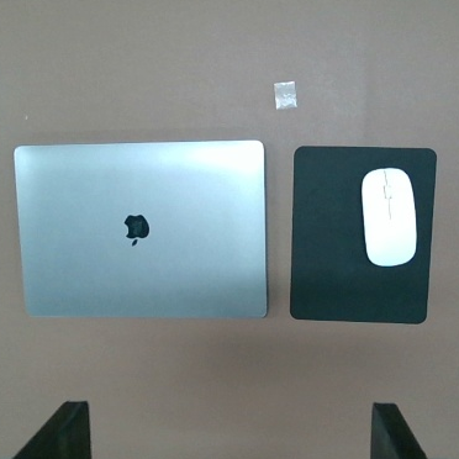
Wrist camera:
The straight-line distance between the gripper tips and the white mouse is 409 mm.
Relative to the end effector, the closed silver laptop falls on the left.
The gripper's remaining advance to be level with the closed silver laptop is 414 mm.
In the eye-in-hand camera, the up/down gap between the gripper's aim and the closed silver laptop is 30 mm up.
